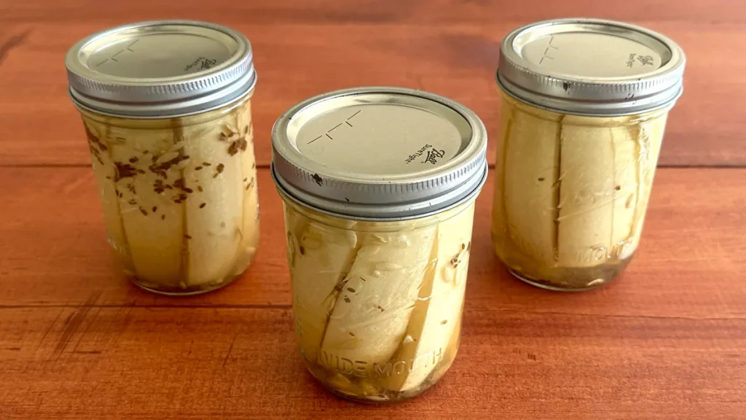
1. Which of the point at (503, 208) or the pickle spear @ (436, 305) is the shorter distance from the camera?
A) the point at (503, 208)
B) the pickle spear @ (436, 305)
B)
2. Camera-to-mason jar @ (379, 233) range?
A) 45.7 centimeters
B) 4.5 centimeters
C) 9.7 centimeters
D) 21.0 centimeters
A)
3. Distance from the pickle spear @ (436, 305) to the mason jar @ (379, 233)?
A) 5.1 centimeters
B) 3.4 centimeters
A)
